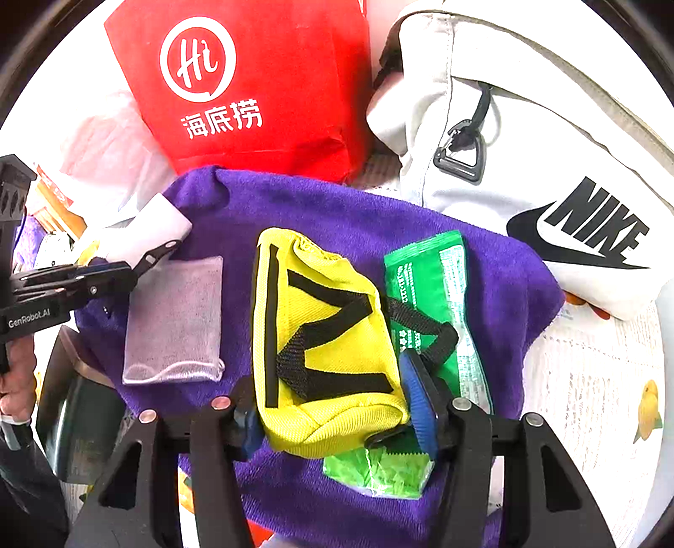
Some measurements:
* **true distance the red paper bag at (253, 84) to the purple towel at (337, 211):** 12.5 centimetres
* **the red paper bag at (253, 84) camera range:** 14.4 centimetres
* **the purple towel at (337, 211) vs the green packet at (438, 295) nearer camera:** the green packet
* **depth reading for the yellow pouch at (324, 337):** 11.1 centimetres
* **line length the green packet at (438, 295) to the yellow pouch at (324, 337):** 6.9 centimetres
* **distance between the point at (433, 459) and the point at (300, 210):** 19.9 centimetres
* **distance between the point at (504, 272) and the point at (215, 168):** 27.0 centimetres
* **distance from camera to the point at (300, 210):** 21.0 centimetres
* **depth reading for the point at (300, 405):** 8.4 centimetres
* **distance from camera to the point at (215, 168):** 22.2 centimetres
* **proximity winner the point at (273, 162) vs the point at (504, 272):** the point at (504, 272)
